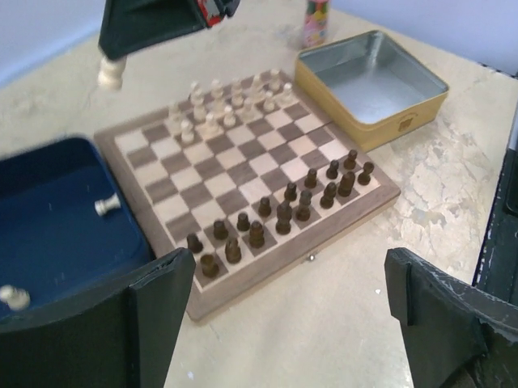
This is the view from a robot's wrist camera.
- sideways offset of the dark blue tray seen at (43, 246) from fingertips: 288 millimeters left
- the board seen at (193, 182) offset left or right of the fingertips: 134 millimeters left
- TCP approach offset of the dark blue tray: 134 millimeters
- measured depth of the board: 419 millimeters
